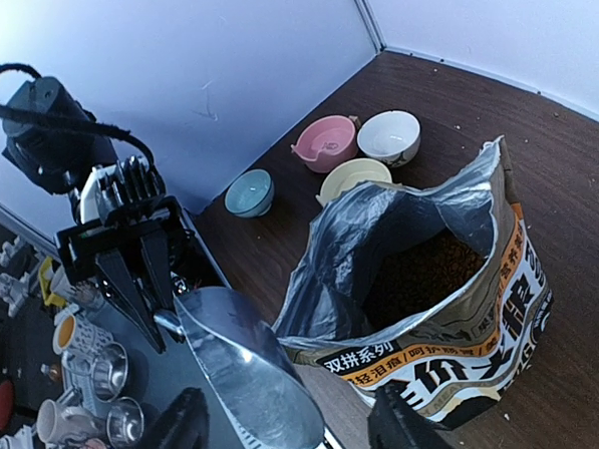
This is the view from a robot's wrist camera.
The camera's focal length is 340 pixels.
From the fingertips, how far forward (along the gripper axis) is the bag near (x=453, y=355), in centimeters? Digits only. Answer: 8.3
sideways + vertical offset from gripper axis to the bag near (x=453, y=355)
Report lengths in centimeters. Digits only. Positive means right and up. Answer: +11.2, -7.3
